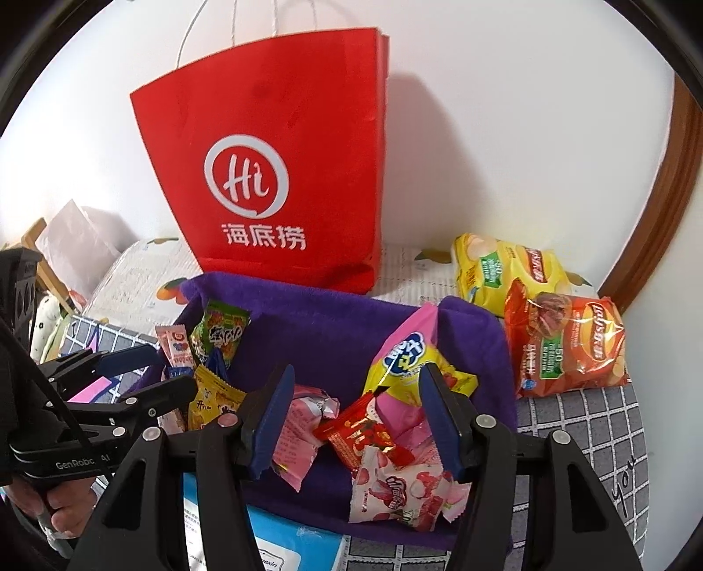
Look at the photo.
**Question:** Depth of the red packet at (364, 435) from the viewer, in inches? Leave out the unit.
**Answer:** 7.1

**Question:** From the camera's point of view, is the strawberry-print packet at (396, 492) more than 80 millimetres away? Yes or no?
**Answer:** Yes

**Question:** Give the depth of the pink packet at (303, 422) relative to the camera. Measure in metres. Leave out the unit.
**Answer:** 0.173

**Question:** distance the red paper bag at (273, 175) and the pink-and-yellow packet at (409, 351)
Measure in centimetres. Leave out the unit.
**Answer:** 17.5

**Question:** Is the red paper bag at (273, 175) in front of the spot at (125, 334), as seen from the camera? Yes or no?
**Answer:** Yes

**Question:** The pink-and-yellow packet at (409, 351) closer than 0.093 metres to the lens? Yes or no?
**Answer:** No

